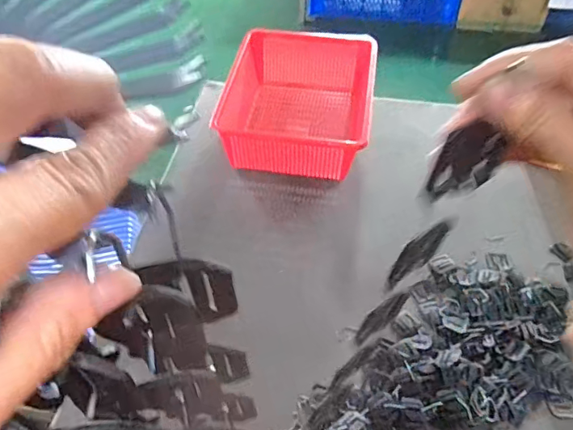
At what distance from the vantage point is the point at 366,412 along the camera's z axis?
741 millimetres

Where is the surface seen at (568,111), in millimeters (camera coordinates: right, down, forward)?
(110, -41, 205)

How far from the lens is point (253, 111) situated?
1237 mm

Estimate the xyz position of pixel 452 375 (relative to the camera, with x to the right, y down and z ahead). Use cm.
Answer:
(25.0, 24.5, 77.5)

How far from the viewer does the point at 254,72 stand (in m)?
1.290

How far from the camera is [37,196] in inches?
3.54

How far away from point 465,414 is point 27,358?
76.6 centimetres

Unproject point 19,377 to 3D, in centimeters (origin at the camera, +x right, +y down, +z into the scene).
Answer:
(-5.3, 3.2, 9.4)

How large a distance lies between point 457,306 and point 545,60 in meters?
0.714

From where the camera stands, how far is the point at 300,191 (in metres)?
0.999

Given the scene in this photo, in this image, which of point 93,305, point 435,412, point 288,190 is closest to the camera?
point 93,305

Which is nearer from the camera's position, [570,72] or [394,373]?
[570,72]

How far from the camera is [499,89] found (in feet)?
0.690

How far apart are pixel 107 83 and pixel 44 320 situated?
5.9 cm

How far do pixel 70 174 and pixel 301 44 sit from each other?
1.244 m

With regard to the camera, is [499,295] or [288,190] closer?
[499,295]

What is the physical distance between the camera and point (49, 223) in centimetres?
9.0

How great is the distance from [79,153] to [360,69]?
47.36 inches

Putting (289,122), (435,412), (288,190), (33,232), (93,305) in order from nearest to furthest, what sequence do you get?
(33,232), (93,305), (435,412), (288,190), (289,122)

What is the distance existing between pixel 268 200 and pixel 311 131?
0.820 feet

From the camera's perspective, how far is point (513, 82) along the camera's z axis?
20.9 centimetres

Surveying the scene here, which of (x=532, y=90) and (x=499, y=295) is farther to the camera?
(x=499, y=295)

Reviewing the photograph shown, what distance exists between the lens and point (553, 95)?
0.683ft
